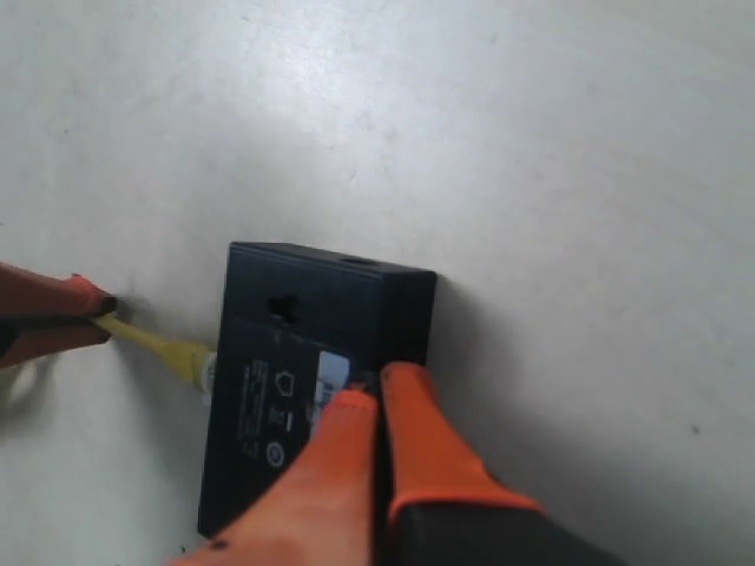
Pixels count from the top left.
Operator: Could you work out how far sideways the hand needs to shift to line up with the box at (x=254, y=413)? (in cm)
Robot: Maybe 3.0cm left.
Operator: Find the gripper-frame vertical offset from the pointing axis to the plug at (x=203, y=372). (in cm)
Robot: Go 2.0cm down.
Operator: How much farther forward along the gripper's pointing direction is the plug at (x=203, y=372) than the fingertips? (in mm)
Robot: About 53mm along the axis.
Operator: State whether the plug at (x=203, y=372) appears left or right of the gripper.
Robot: Going by the photo, left.
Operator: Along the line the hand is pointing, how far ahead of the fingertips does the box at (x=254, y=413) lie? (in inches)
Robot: 0.7in forward.
